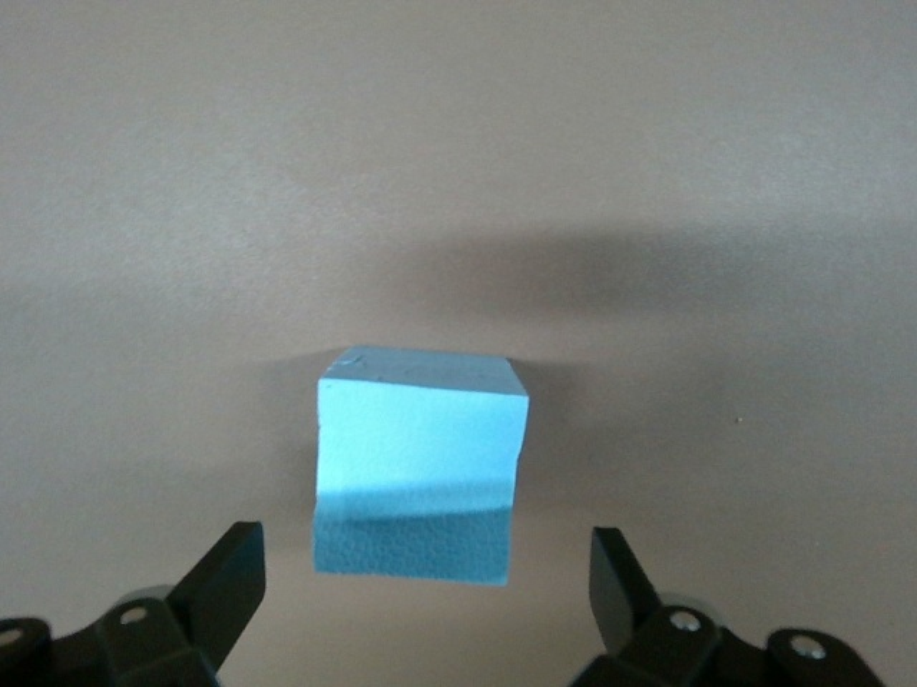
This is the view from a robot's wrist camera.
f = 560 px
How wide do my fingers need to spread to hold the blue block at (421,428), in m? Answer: Close to 0.057 meters.
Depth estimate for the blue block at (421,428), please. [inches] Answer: The blue block at (421,428) sits about 6.3 inches away.
